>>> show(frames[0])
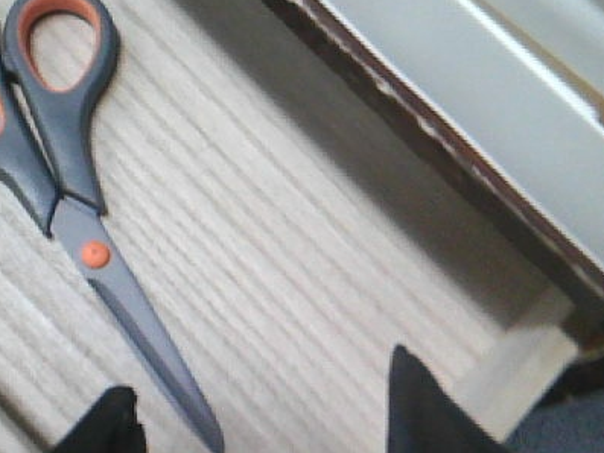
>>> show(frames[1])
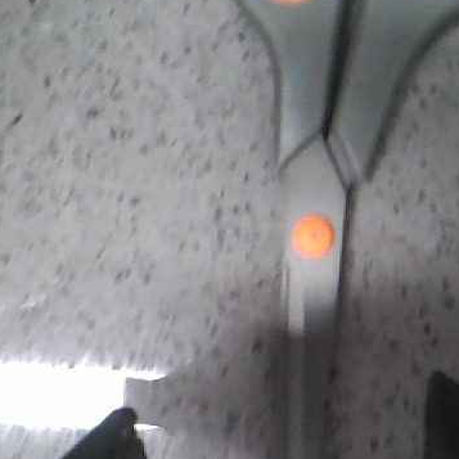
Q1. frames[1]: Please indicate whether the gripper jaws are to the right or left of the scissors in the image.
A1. left

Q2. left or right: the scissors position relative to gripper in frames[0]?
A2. left

